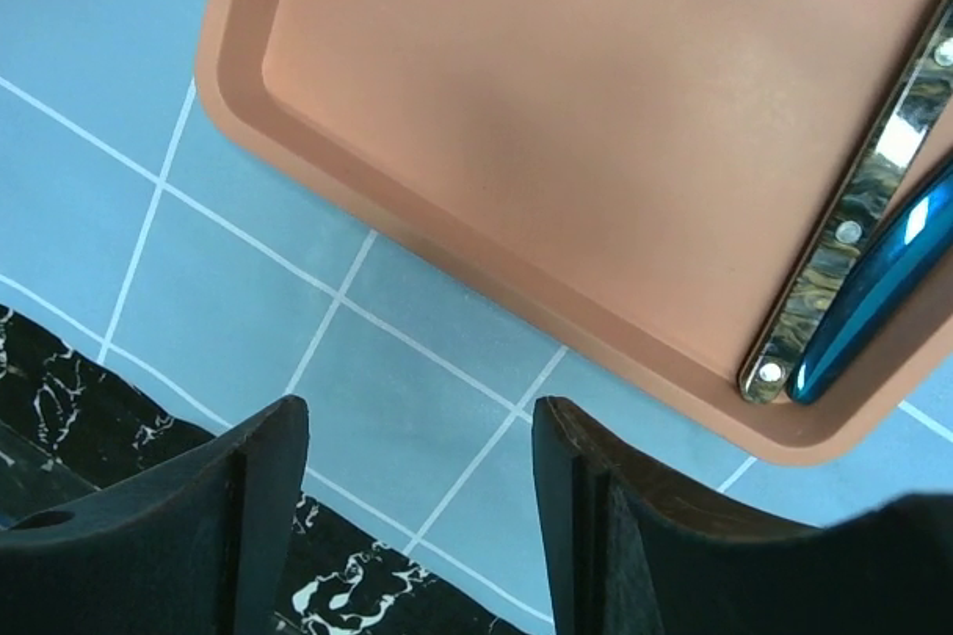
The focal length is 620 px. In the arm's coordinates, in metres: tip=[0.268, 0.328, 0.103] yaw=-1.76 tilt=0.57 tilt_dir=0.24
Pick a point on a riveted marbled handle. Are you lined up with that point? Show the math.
Riveted marbled handle: pixel (916, 102)
Spot straight below the gripper: (483, 302)
Offset right in the image ≈ 0.114 m
Offset up in the image ≈ 0.071 m
Image right, in the arm's axes = (cos(yaw), sin(yaw)) = (cos(-1.76), sin(-1.76)) = (-0.188, -0.982)
Image up, in the arm's axes = (-sin(yaw), cos(yaw)) = (0.982, -0.188)
Move = offset right × image right + offset up × image up = 0.114 × (-0.188, -0.982) + 0.071 × (0.982, -0.188) = (0.048, -0.125) m
Goal = tip + move = (0.268, 0.328) + (0.048, -0.125) = (0.316, 0.203) m
Length of the move = √(0.048² + (-0.125)²) = 0.134 m
Lined up (within 0.02 m)? 0.134 ≥ 0.02, so no
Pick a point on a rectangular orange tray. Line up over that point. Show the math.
Rectangular orange tray: pixel (613, 138)
Spot straight below the gripper: (483, 302)
Offset right in the image ≈ 0.041 m
Offset up in the image ≈ 0.059 m
Image right, in the arm's axes = (cos(yaw), sin(yaw)) = (cos(-1.76), sin(-1.76)) = (-0.188, -0.982)
Image up, in the arm's axes = (-sin(yaw), cos(yaw)) = (0.982, -0.188)
Move = offset right × image right + offset up × image up = 0.041 × (-0.188, -0.982) + 0.059 × (0.982, -0.188) = (0.050, -0.051) m
Goal = tip + move = (0.268, 0.328) + (0.050, -0.051) = (0.318, 0.277) m
Length of the move = √(0.050² + (-0.051)²) = 0.071 m
Lined up already (within 0.02 m)? 0.071 ≥ 0.02, so no
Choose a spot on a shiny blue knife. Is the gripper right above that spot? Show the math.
Shiny blue knife: pixel (916, 237)
Spot straight below the gripper: (483, 302)
Offset right in the image ≈ 0.124 m
Offset up in the image ≈ 0.036 m
Image right, in the arm's axes = (cos(yaw), sin(yaw)) = (cos(-1.76), sin(-1.76)) = (-0.188, -0.982)
Image up, in the arm's axes = (-sin(yaw), cos(yaw)) = (0.982, -0.188)
Move = offset right × image right + offset up × image up = 0.124 × (-0.188, -0.982) + 0.036 × (0.982, -0.188) = (0.012, -0.129) m
Goal = tip + move = (0.268, 0.328) + (0.012, -0.129) = (0.280, 0.199) m
Length of the move = √(0.012² + (-0.129)²) = 0.130 m
Lined up (within 0.02 m)? 0.130 ≥ 0.02, so no
